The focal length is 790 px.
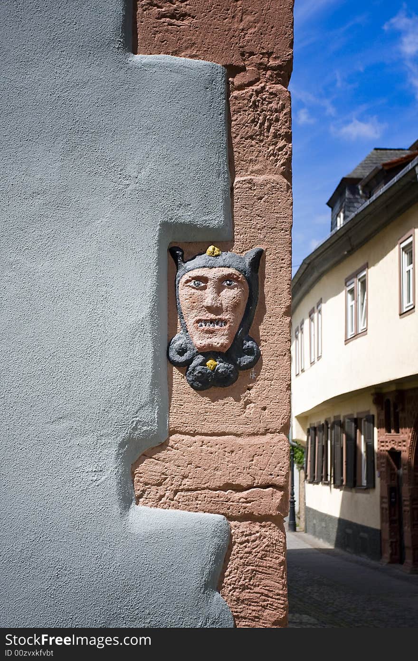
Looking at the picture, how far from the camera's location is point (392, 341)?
45.5 ft

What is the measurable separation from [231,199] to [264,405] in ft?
2.28

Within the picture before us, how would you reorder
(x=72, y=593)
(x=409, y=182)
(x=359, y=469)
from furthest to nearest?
(x=359, y=469) → (x=409, y=182) → (x=72, y=593)

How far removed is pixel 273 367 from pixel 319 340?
57.7 feet

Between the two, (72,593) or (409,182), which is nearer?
(72,593)

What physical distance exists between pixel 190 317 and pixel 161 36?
0.98 metres

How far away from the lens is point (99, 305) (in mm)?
2521

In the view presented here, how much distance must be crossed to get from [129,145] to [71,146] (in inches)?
7.7

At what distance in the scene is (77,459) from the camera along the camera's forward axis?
2.45 m

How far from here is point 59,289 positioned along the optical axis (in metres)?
2.54

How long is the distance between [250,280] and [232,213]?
23 centimetres

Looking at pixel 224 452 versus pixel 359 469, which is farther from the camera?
pixel 359 469

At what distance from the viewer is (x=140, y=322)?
251 cm

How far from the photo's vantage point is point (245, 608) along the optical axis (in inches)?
96.0

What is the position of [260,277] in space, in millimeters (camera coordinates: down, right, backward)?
(-175, 168, -2613)

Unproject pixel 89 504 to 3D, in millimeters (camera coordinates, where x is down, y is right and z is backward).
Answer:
(532, -367, -2426)

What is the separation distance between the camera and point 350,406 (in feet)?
59.6

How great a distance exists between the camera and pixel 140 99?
2619 millimetres

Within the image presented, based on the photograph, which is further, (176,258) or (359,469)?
(359,469)

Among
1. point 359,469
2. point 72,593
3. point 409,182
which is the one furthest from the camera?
point 359,469

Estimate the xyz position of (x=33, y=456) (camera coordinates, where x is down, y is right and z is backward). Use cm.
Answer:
(39, -55, -246)

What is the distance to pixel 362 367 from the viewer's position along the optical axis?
15672 millimetres

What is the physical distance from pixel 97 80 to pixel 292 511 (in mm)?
22096
